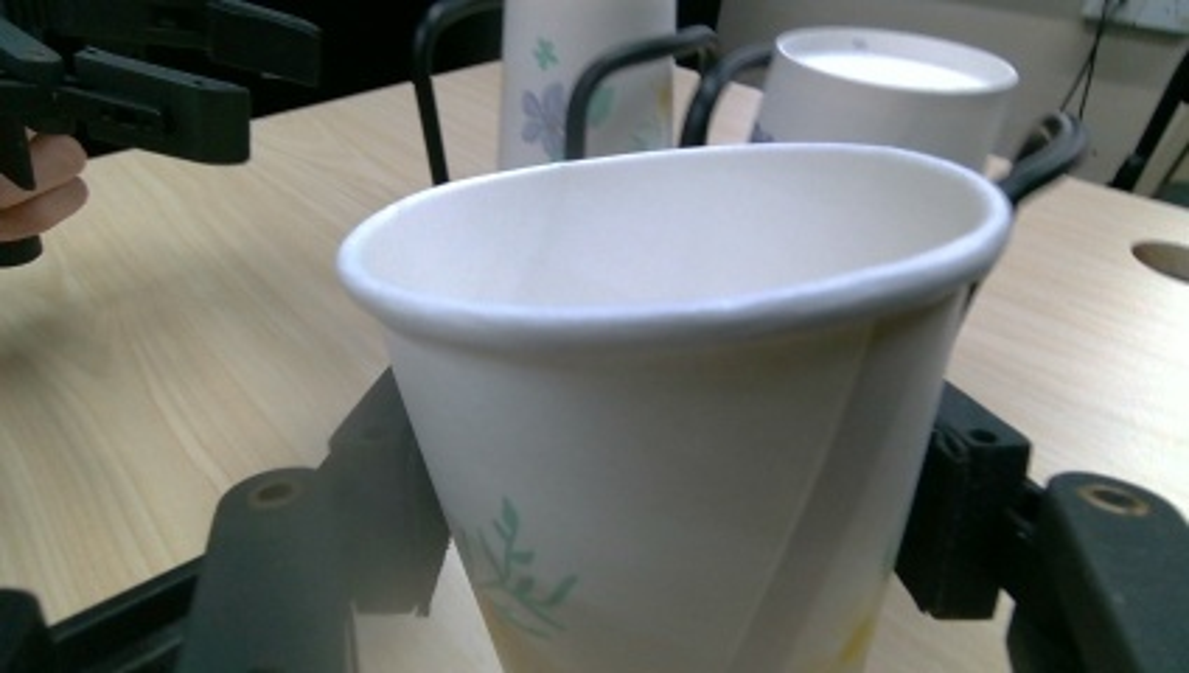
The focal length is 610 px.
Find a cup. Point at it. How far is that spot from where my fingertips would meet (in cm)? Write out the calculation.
Where the fingertips would meet: pixel (641, 371), depth ≈ 11.2 cm
Cup: pixel (865, 85), depth ≈ 12.5 cm
Ahead = object depth − fingertip depth = 12.5 − 11.2 = 1.3 cm
Right of the fingertips ≈ 4.7 cm
Down from the fingertips ≈ -5.8 cm
Total distance = √(ahead² + right² + down²) = √(1.3² + 4.7² + (-5.8)²) = 7.6 cm
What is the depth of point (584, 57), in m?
0.180
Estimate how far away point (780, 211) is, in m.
0.082
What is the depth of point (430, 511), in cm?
7.4
